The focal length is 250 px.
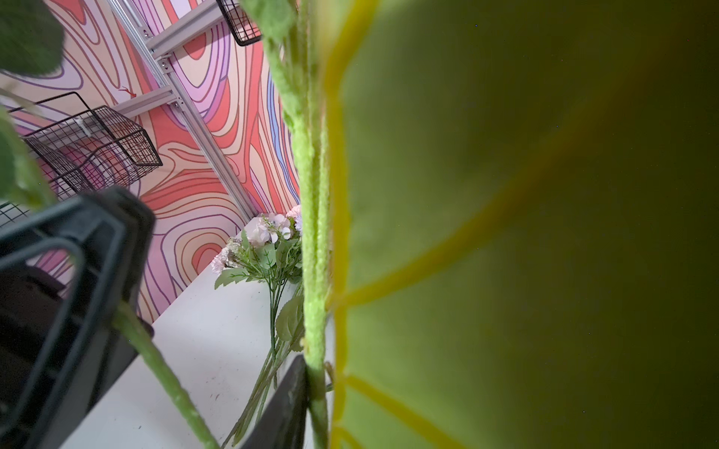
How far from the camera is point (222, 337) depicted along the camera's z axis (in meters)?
0.472

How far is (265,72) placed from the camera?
538 mm

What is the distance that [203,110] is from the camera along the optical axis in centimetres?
67.1

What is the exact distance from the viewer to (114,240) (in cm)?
6.8

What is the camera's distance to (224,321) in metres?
0.502

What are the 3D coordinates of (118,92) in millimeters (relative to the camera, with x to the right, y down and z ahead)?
(-508, -276, 562)

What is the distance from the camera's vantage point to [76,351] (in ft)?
0.233

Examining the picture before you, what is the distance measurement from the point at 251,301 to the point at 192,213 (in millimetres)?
345

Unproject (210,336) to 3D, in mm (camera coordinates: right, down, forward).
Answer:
(-260, 204, 484)

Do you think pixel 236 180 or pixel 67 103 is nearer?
pixel 67 103

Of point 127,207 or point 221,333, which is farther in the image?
point 221,333

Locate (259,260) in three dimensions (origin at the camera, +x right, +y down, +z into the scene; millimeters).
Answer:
(-162, 66, 472)

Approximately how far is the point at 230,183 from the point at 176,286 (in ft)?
1.014

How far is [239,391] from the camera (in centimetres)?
37.9

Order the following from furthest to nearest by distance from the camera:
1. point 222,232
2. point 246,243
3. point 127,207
point 222,232
point 246,243
point 127,207

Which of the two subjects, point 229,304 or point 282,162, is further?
point 282,162

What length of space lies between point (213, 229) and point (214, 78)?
0.385 m

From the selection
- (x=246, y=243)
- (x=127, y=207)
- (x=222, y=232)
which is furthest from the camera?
(x=222, y=232)

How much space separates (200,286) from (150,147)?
324mm

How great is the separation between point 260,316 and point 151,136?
50.3 cm

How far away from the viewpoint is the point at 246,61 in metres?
0.539

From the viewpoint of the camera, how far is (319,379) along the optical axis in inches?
3.21

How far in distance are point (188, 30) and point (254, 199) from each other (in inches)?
16.81
